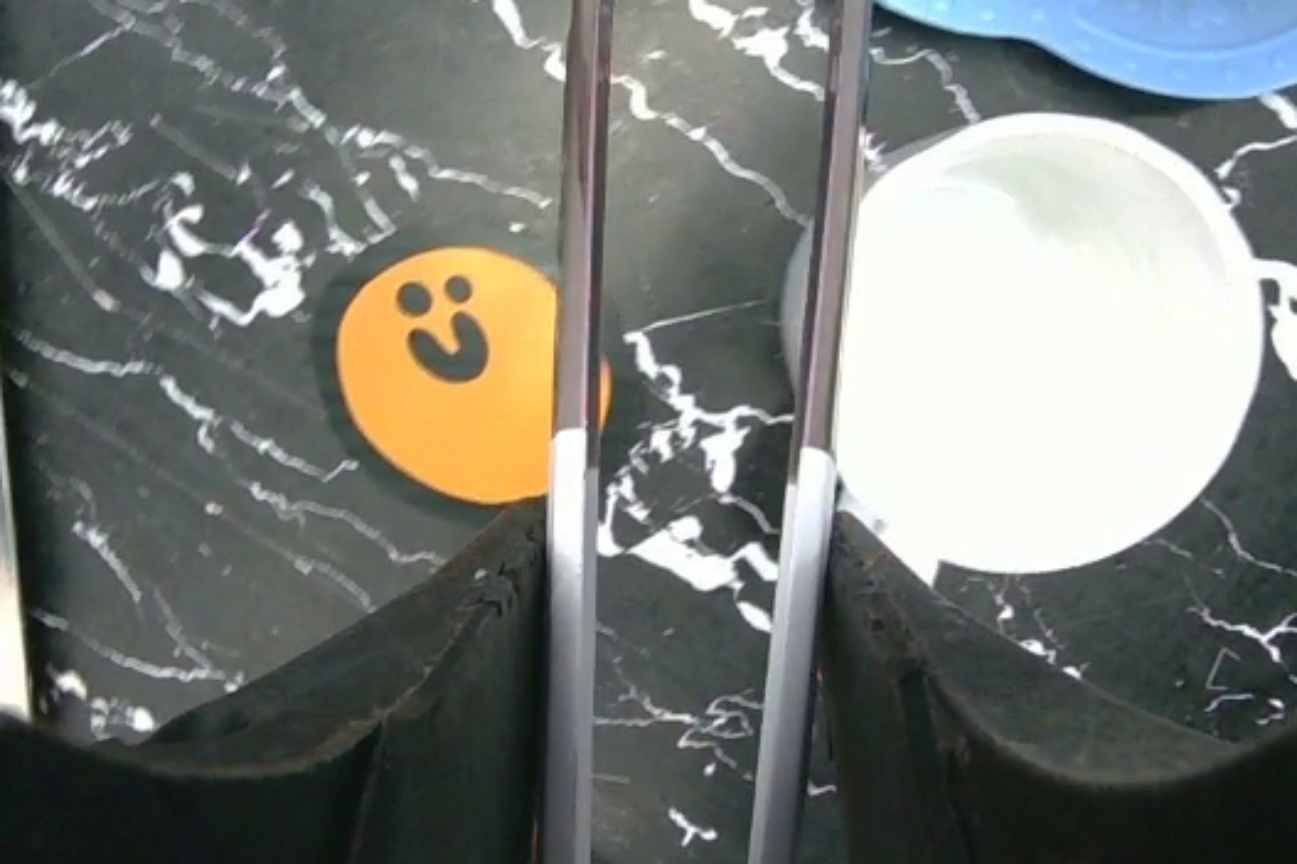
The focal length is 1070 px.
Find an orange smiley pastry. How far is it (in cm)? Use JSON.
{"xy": [449, 318], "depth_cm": 28.6}
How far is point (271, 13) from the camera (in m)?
0.274
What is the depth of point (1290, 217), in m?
0.285
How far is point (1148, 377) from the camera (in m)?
0.226
